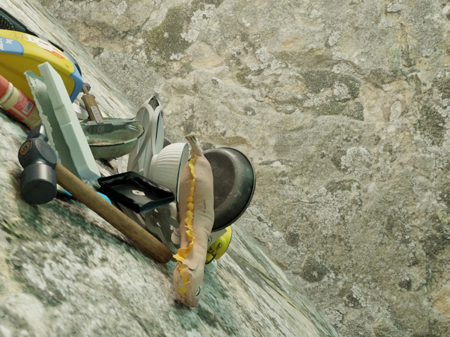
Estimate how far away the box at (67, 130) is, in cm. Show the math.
Opposite edges: (41, 64), (89, 184)
Physical size ~ 20.6 cm
Size in pixels = sqrt((89 - 41)**2 + (184 - 64)**2) = 129 px
Focal length ~ 430 px
Depth = focal length * physical size / size in pixels = 430 * 20.6 / 129 = 68.7 cm
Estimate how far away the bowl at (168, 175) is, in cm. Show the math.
Opposite edges: (186, 143), (172, 192)
Physical size ~ 10.0 cm
Size in pixels = sqrt((186 - 172)**2 + (192 - 143)**2) = 51 px
Depth = focal length * physical size / size in pixels = 430 * 10.0 / 51 = 84.3 cm
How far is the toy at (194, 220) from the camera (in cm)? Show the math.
Opposite edges: (195, 138), (183, 304)
Physical size ~ 27.1 cm
Size in pixels = sqrt((195 - 183)**2 + (304 - 138)**2) = 166 px
Depth = focal length * physical size / size in pixels = 430 * 27.1 / 166 = 70.2 cm
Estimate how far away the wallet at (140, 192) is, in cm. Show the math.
Opposite edges: (98, 179), (174, 200)
Physical size ~ 13.8 cm
Size in pixels = sqrt((174 - 98)**2 + (200 - 179)**2) = 79 px
Depth = focal length * physical size / size in pixels = 430 * 13.8 / 79 = 75.1 cm
